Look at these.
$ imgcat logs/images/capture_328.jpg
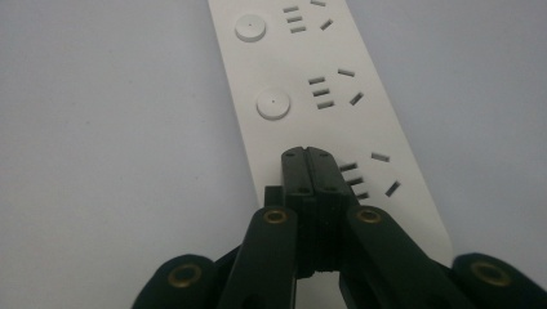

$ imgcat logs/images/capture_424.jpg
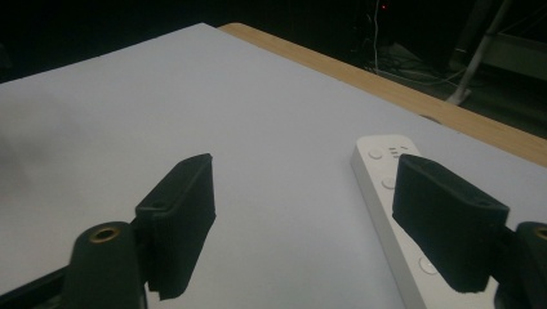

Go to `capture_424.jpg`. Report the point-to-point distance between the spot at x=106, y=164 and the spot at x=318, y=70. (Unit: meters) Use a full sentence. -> The Euclidean distance from the spot at x=106, y=164 to the spot at x=318, y=70 measures 0.375 m.
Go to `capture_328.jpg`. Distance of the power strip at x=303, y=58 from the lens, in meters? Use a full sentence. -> The distance between the camera and the power strip at x=303, y=58 comes out to 0.129 m.
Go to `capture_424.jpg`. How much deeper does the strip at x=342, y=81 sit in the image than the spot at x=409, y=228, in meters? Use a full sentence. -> The strip at x=342, y=81 is more remote from the camera than the spot at x=409, y=228 by 0.395 m.
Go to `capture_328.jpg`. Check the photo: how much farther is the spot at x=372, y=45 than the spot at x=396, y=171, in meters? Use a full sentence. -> Relative to the spot at x=396, y=171, the spot at x=372, y=45 is further back by 0.078 m.
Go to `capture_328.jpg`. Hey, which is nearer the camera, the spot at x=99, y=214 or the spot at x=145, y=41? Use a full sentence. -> Of the spot at x=99, y=214 and the spot at x=145, y=41, nearest the camera position is the spot at x=99, y=214.
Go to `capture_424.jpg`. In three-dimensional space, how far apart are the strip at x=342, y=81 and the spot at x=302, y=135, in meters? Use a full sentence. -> Measured point to point, the strip at x=342, y=81 and the spot at x=302, y=135 are 0.173 m apart.
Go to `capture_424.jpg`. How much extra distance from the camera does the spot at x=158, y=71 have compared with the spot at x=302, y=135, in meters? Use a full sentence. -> The distance from the camera to the spot at x=158, y=71 minus the distance to the spot at x=302, y=135 comes out to 0.122 m.
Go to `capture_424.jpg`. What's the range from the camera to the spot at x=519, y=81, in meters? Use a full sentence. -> The photo places the spot at x=519, y=81 at a depth of 1.542 m.
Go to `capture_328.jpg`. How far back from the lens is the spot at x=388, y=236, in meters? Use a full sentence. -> The estimated depth of the spot at x=388, y=236 from the camera is 0.062 m.
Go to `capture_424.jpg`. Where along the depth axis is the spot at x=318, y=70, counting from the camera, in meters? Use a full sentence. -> The distance between the camera and the spot at x=318, y=70 comes out to 0.516 m.
